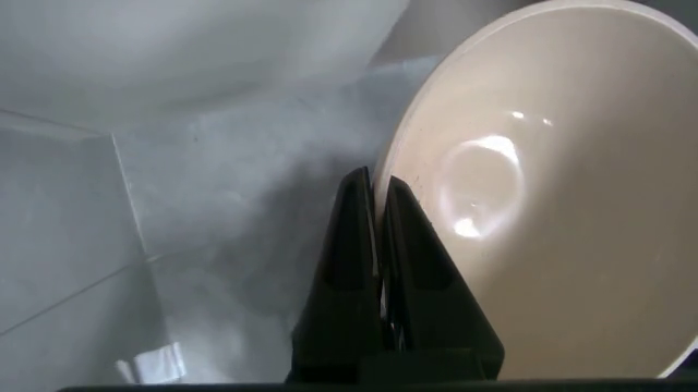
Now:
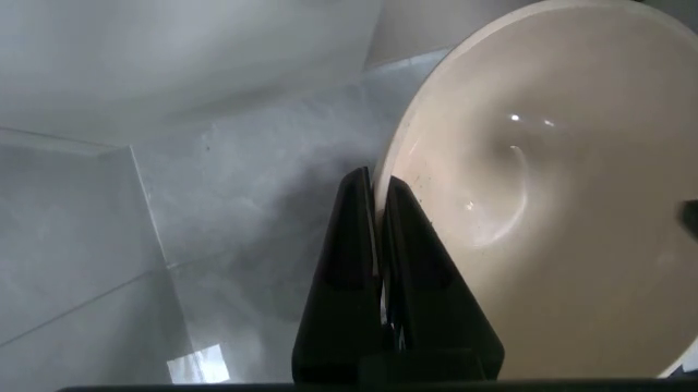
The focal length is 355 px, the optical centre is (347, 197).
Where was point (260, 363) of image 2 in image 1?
[242, 358]
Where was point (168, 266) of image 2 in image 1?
[148, 259]
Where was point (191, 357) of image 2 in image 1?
[169, 352]
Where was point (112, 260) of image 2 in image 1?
[94, 253]
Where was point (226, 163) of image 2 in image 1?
[214, 156]
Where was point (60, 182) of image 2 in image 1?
[43, 169]
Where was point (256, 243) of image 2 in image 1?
[242, 237]
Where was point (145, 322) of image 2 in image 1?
[126, 318]
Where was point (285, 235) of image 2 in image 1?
[272, 230]
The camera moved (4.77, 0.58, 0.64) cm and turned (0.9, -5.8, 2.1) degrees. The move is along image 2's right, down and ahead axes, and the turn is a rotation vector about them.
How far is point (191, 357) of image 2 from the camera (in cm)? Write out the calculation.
Match in image 1: (169, 352)
Lens distortion: small
Without the rotation = (169, 352) rotated by (-0.9, 5.8, -2.1) degrees = (216, 357)
Disparity in x = 216 - 191 = 25 px
Pixels from centre = 216 - 347 = -131 px
Depth = (focal length · move right - pixels from centre · move ahead) / disparity = (355 · 4.77 - (-131) · 0.64) / 25 = (1693.35 - (-83.84)) / 25 = 1777.19 / 25 = 71.1 cm
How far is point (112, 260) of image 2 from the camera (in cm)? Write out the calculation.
Match in image 1: (94, 253)
Lens distortion: small
Without the rotation = (94, 253) rotated by (-0.9, 5.8, -2.1) degrees = (146, 263)
Disparity in x = 146 - 112 = 34 px
Pixels from centre = 146 - 347 = -201 px
Depth = (focal length · move right - pixels from centre · move ahead) / disparity = (355 · 4.77 - (-201) · 0.64) / 34 = (1693.35 - (-128.64)) / 34 = 1821.99 / 34 = 53.6 cm
